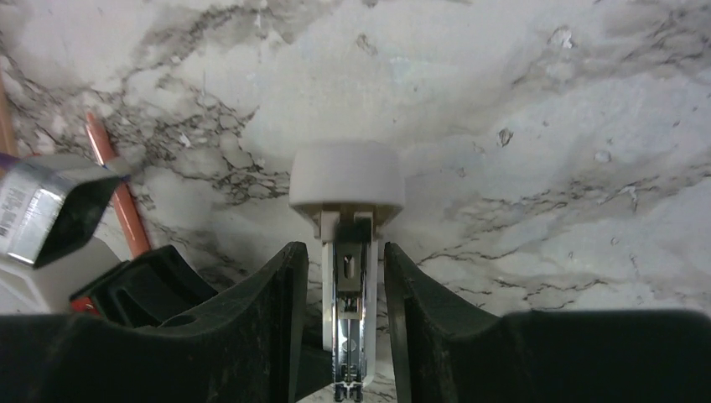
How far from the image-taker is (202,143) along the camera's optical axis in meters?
0.222

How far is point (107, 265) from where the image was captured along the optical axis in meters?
0.187

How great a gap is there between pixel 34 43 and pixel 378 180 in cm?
27.1

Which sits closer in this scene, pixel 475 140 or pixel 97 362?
pixel 97 362

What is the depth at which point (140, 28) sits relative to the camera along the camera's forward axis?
0.215 m

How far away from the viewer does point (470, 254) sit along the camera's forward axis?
18.7cm

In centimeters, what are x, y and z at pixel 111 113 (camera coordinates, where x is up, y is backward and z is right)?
(6.0, -23.9, -16.4)

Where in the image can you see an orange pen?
(117, 193)

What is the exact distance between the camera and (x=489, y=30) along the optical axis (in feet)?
0.520

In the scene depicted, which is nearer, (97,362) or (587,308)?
(97,362)

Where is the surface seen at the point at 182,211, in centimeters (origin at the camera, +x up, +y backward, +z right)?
(-0.6, -24.2, -11.7)

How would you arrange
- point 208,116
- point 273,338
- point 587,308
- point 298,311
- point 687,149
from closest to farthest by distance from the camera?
point 273,338, point 298,311, point 687,149, point 587,308, point 208,116

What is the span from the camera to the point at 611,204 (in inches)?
6.33

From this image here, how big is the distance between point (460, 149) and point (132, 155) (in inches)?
8.35

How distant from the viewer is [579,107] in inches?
6.11

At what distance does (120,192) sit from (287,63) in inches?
5.94

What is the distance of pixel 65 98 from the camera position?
0.249 metres

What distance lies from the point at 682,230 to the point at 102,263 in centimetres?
27.3
